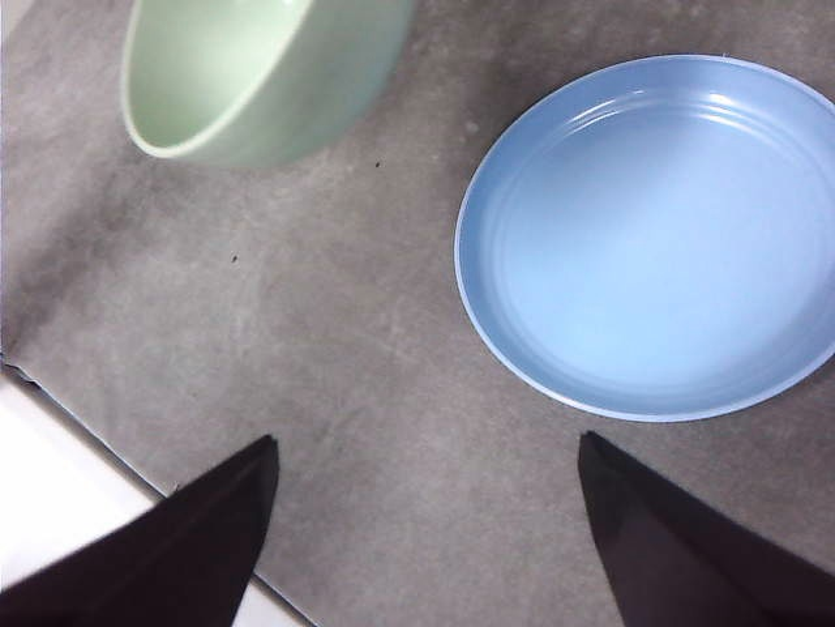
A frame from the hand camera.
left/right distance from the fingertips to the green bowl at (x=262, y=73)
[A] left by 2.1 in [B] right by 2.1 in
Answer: A
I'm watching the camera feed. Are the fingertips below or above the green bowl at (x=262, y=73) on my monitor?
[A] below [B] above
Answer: A
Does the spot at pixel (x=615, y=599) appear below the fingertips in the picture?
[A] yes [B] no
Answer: A
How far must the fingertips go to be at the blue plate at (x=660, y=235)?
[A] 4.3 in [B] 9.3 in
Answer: B
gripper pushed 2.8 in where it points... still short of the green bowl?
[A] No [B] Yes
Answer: B
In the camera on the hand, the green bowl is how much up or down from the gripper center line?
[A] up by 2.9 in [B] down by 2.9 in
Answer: A
